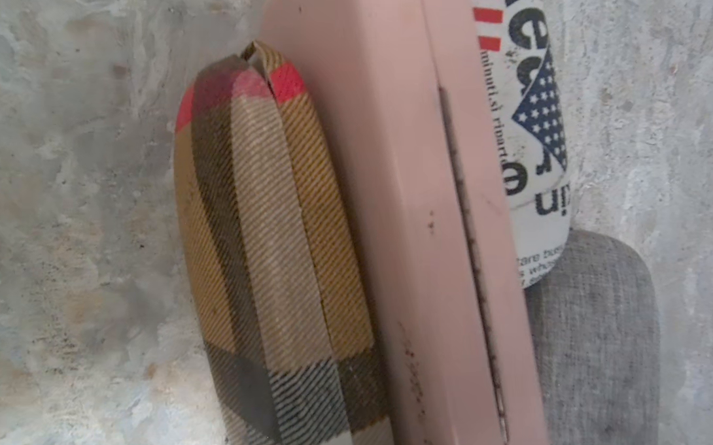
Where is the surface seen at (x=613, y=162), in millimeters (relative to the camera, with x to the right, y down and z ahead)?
(110, -25, 218)

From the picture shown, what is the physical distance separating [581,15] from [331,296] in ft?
0.586

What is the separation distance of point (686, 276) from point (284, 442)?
0.732 ft

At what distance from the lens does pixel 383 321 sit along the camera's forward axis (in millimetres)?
105

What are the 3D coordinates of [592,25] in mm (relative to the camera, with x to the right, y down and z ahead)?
(99, -79, 211)

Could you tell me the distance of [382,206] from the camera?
100mm

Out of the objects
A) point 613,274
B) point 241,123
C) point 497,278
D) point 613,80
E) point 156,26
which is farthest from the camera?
point 613,80

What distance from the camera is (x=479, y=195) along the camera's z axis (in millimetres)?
107

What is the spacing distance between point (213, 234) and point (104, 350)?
66 millimetres

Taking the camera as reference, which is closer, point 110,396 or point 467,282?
point 467,282

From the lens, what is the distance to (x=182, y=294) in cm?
13.6

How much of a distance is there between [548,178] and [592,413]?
0.076 m

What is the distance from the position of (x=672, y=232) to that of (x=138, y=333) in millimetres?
238

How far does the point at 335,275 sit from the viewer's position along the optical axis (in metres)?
0.098

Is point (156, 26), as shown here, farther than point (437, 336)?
Yes

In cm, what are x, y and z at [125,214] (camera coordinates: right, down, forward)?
(-7.3, -0.2, 12.8)

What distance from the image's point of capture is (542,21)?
157 millimetres

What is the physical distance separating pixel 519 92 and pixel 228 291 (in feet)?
0.364

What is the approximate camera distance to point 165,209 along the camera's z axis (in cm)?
13.4

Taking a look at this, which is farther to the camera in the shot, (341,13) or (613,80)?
(613,80)

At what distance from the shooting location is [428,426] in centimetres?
10.3

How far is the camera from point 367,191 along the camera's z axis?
0.101m

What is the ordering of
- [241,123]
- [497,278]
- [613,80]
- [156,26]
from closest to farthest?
[241,123]
[497,278]
[156,26]
[613,80]
